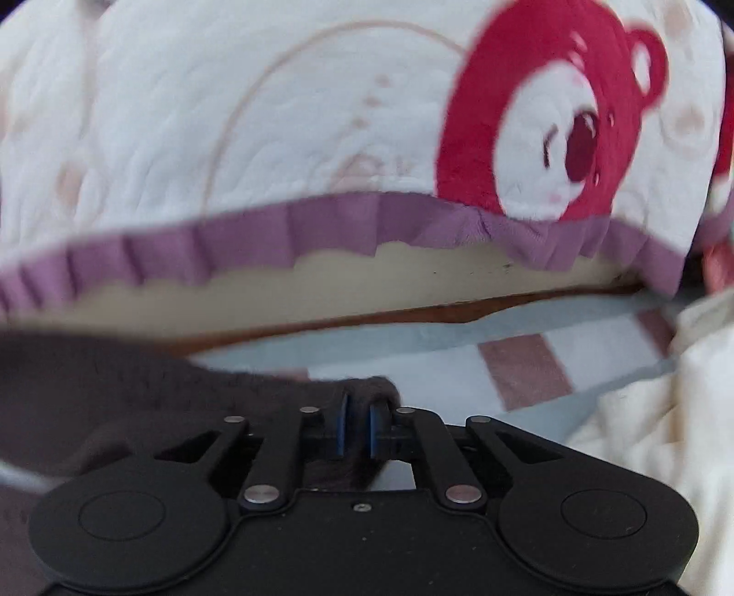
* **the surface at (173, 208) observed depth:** 18 cm
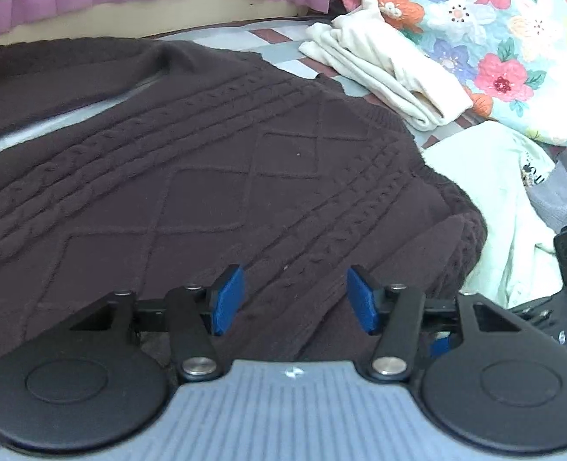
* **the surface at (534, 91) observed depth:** 56 cm
